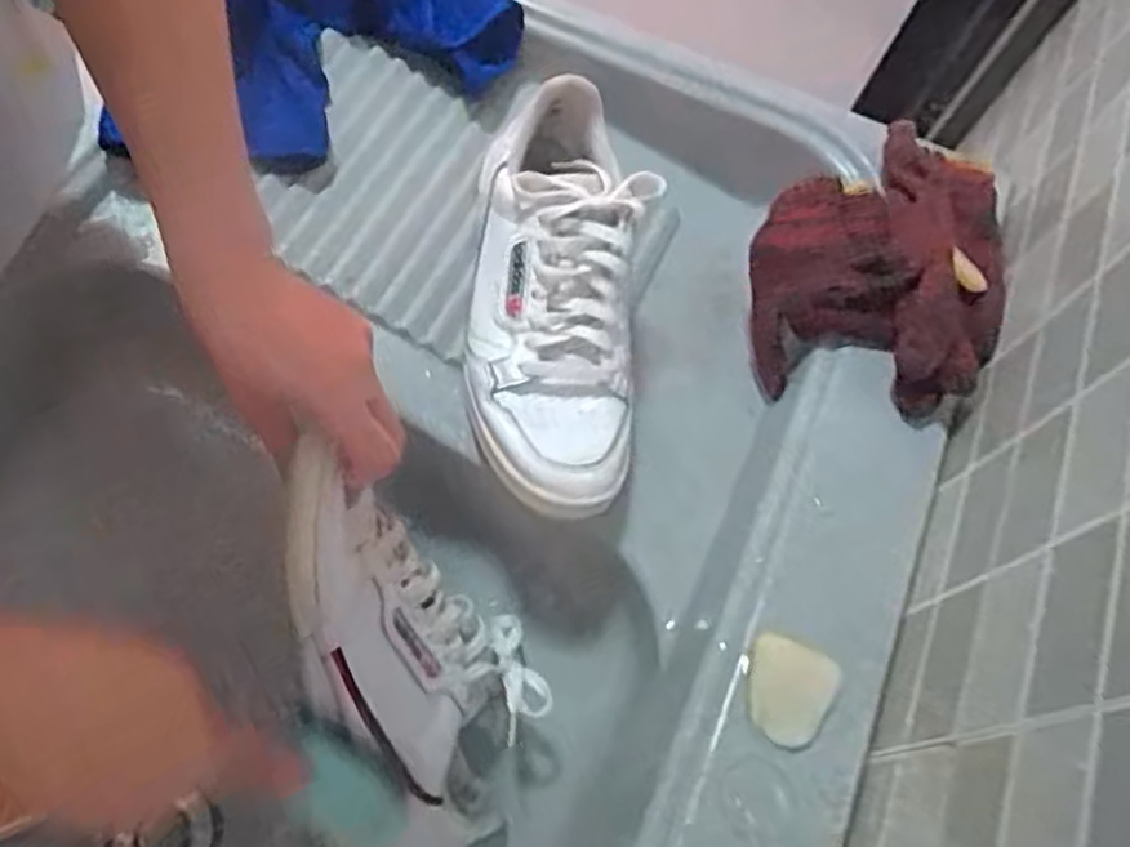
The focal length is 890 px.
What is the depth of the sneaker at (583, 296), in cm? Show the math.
Opposite edges: (597, 89), (522, 502)
Physical size across the view ~ 24.9 cm
Size in the image = sqrt((597 - 522)**2 + (502 - 89)**2) = 420 px
Distance from the camera = focal length * physical size / size in the image = 890 * 24.9 / 420 = 52.8 cm
